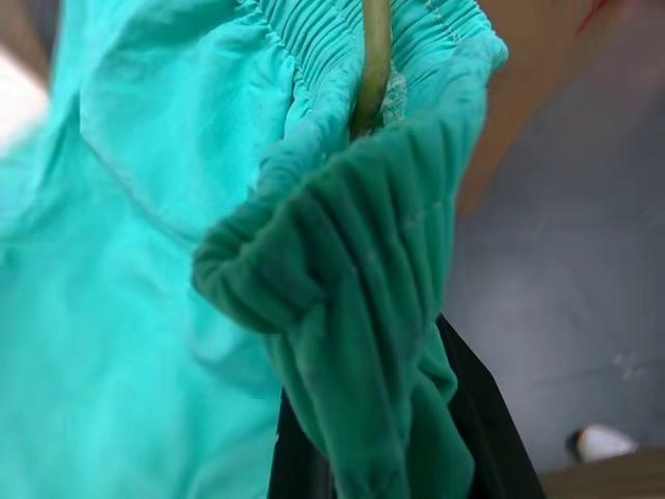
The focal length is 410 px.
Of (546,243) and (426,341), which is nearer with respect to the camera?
(426,341)

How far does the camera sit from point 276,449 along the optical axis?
6.1cm

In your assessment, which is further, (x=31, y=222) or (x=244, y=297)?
(x=31, y=222)

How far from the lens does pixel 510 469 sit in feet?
0.192

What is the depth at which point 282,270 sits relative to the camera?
2.42 inches

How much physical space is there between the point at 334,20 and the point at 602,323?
1.024m

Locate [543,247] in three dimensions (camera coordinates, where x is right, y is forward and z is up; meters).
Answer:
(0.500, 0.960, 0.005)

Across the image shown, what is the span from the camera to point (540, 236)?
969 mm

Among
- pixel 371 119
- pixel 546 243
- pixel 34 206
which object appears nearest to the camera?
pixel 371 119

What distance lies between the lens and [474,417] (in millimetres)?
64

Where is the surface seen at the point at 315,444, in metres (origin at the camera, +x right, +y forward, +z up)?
(-0.002, 0.061, -0.029)

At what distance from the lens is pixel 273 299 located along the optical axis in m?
0.062

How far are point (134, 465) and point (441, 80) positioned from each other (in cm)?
14.3

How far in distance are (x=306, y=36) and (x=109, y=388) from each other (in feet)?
0.445

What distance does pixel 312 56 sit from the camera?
0.114m

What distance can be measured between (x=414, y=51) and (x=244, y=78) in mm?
56

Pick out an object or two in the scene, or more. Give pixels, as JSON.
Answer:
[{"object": "wire hanger", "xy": [372, 62]}]

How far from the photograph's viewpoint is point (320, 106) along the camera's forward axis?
0.266 ft
